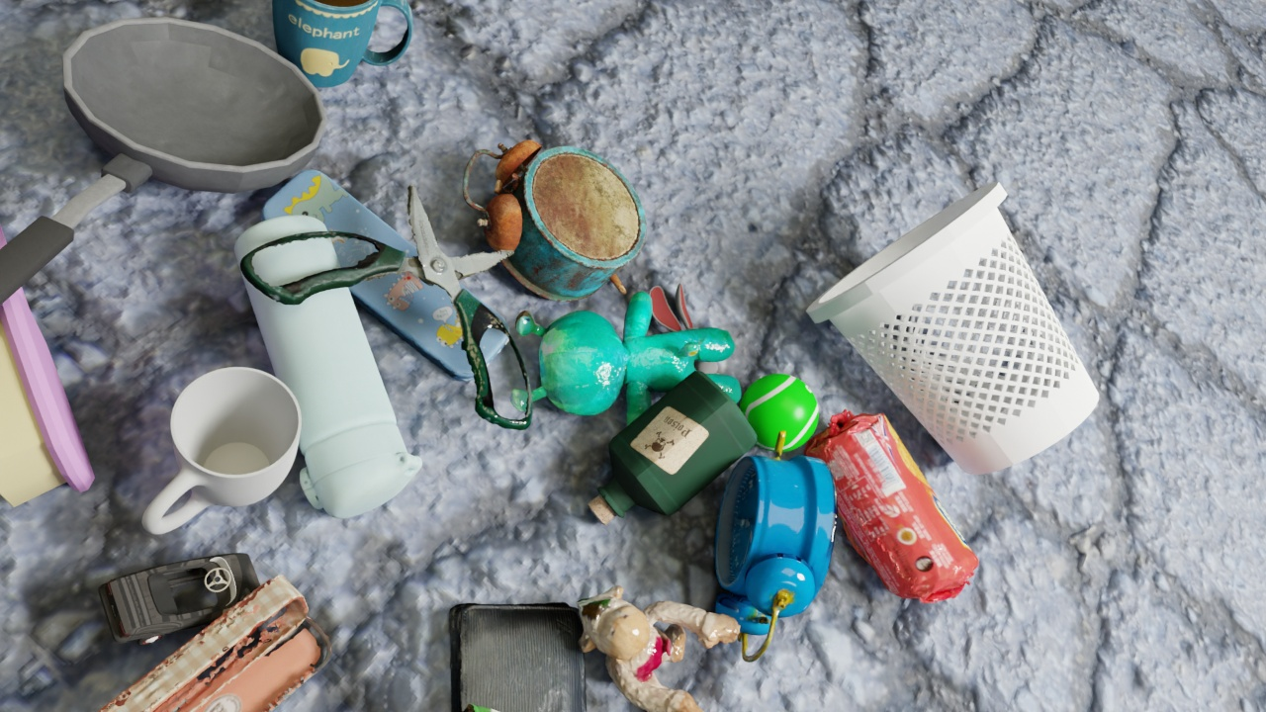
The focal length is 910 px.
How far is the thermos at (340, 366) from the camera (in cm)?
62.4
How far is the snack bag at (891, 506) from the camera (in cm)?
75.0
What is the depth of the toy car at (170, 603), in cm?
53.7
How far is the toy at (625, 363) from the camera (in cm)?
71.6
